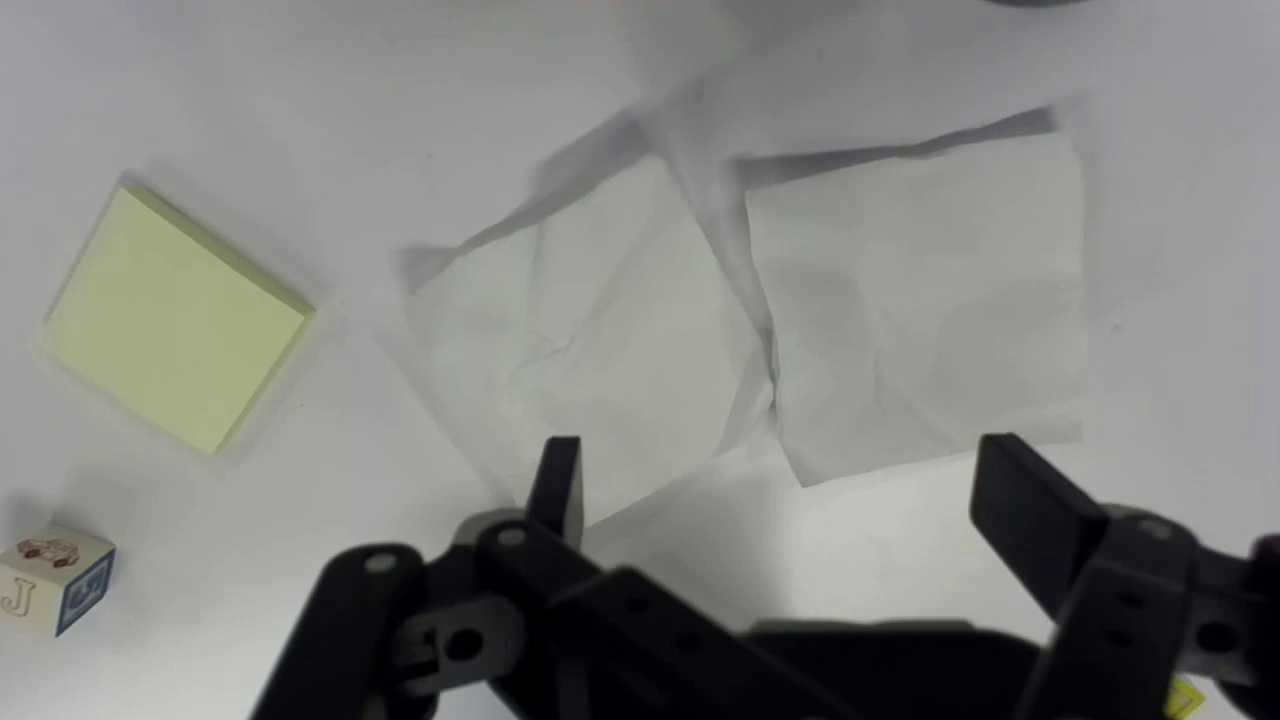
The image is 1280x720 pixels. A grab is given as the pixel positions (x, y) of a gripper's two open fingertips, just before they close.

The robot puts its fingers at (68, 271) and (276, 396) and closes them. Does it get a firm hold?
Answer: Yes

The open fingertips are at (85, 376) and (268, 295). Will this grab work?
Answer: No

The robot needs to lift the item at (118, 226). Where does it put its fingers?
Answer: [[77, 254], [280, 391]]

